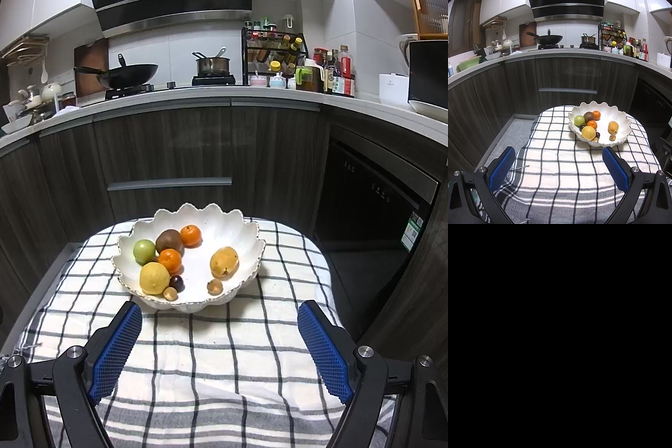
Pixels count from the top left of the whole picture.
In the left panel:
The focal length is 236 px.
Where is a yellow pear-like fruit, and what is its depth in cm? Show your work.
Pixel: (224, 262)
Edges: (210, 268), (238, 259)
Size in pixels = √((238 − 210)² + (268 − 259)²) = 29 px
Actual size ≈ 5.7 cm
Distance from the camera = focal length × actual size ÷ size in pixels = 236 × 5.7 ÷ 29 = 46.4 cm
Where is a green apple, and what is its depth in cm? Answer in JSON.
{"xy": [144, 250], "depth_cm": 44.6}
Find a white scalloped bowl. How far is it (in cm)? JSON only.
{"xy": [235, 228], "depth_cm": 50.3}
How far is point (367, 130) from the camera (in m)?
0.527
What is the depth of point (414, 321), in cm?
36.0
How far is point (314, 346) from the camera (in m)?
0.090
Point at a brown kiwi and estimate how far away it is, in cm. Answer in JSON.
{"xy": [169, 240], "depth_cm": 46.2}
